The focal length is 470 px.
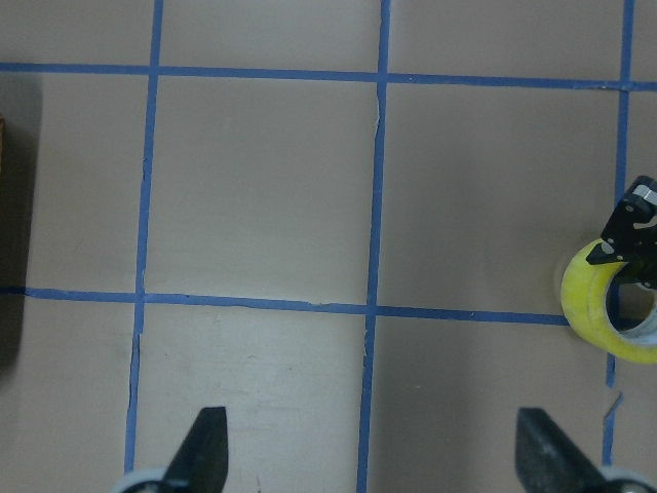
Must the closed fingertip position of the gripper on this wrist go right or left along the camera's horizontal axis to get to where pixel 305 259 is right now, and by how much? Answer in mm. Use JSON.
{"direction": "left", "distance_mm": 40}

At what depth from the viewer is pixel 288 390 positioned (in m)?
0.481

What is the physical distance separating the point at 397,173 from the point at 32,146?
15.09 inches

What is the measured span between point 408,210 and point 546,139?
155 millimetres

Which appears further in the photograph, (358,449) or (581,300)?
(358,449)

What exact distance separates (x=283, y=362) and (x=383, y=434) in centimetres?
12.3

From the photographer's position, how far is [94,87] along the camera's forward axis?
0.496 metres

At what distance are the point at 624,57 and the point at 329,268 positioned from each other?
1.193 ft

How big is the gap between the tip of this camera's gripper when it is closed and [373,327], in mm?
320

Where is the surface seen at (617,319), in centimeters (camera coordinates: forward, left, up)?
(46.7, -28.1, -7.3)

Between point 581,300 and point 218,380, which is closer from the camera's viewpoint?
point 581,300

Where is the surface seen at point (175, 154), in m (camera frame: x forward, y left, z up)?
(0.491, 0.163, 0.094)

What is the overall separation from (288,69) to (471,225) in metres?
0.245

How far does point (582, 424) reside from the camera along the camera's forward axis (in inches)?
18.41

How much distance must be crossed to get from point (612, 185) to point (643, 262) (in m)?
0.118

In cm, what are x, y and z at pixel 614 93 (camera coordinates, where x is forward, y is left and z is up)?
(47.2, -28.1, 15.1)

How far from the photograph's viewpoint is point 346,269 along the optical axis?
481 mm

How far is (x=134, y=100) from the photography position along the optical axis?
0.494m

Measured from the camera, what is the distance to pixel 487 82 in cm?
47.8

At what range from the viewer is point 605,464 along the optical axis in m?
0.466

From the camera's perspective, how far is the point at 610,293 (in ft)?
1.536

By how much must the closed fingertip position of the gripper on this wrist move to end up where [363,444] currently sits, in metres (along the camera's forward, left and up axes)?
(0.316, -0.019, -0.141)

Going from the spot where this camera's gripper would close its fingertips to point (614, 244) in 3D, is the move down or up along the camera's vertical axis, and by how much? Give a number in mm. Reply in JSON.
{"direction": "up", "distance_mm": 59}

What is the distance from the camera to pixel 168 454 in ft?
1.591
